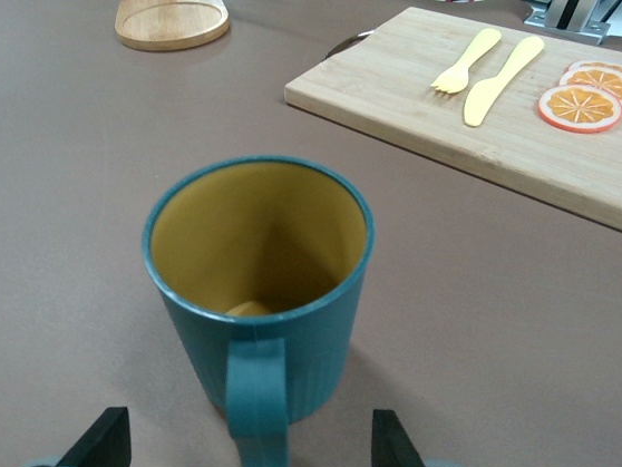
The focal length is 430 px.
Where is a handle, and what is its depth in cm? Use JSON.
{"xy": [258, 406], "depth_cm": 12.7}
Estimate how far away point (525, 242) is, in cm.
27.4
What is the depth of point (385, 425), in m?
0.137
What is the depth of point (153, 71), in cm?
45.5
